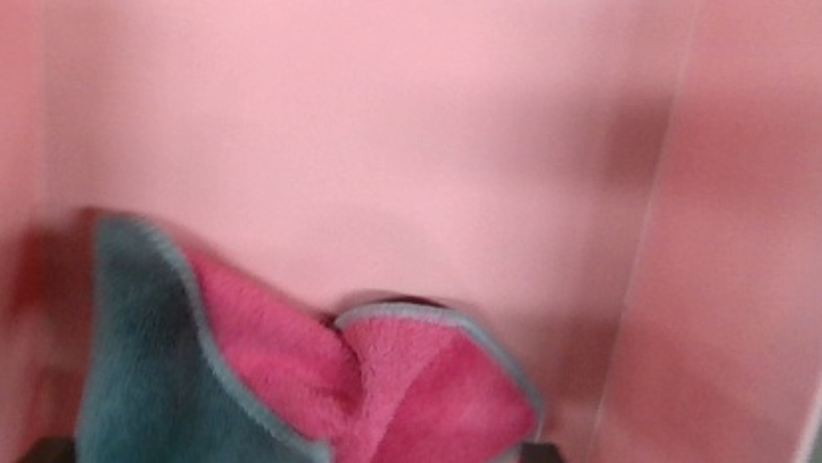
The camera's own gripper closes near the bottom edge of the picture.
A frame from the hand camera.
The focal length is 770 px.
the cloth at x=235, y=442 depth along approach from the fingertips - 9 centimetres
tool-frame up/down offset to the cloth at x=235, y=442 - down by 4 centimetres
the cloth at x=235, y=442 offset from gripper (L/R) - left by 3 centimetres
